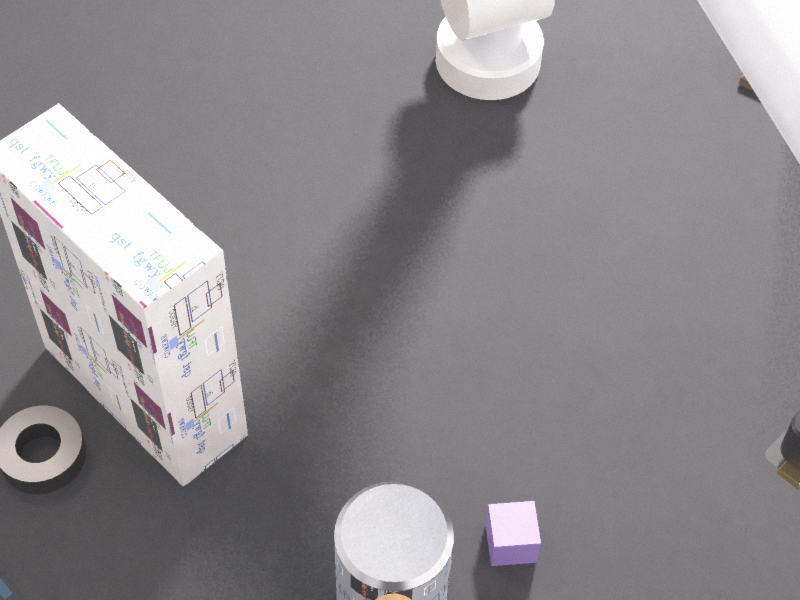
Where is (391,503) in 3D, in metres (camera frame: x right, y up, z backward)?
(-0.005, -0.127, -0.916)

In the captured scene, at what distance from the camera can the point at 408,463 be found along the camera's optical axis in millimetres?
1056

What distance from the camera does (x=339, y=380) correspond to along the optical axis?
3.589 ft

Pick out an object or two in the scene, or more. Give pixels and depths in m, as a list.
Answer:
- can (393,544): 0.900 m

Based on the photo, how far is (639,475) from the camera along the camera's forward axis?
1.05m

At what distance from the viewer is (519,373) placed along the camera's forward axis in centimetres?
110.0

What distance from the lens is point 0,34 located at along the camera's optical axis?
1286 millimetres

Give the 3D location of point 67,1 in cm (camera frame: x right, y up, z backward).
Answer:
(-29.7, 26.7, -131.0)

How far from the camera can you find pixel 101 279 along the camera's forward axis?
88.2 cm

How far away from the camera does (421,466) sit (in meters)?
1.05

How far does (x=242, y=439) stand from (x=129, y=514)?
3.80 inches

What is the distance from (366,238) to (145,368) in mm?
291

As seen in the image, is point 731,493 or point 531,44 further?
point 531,44

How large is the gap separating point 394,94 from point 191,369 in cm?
40.5

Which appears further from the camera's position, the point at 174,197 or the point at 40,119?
the point at 174,197

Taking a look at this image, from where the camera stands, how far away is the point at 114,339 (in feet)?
3.09

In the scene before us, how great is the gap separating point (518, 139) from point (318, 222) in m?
0.19

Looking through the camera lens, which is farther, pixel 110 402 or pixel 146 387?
pixel 110 402
